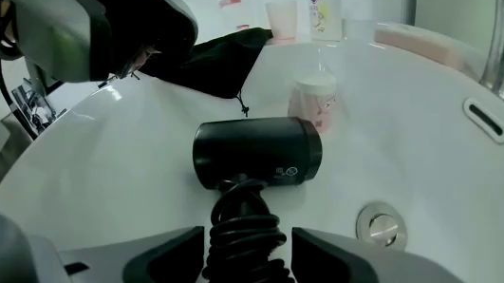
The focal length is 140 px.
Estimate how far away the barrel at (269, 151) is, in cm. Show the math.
Physical size ≈ 12.4 cm
Endpoints: (192, 157), (322, 148)
Apparent size = sqrt((322 - 192)^2 + (157 - 148)^2) = 130 px
Depth = focal length * physical size / apparent size = 140 * 12.4 / 130 = 13.4 cm
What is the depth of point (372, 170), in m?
0.14
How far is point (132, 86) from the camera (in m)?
0.20
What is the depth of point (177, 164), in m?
0.19
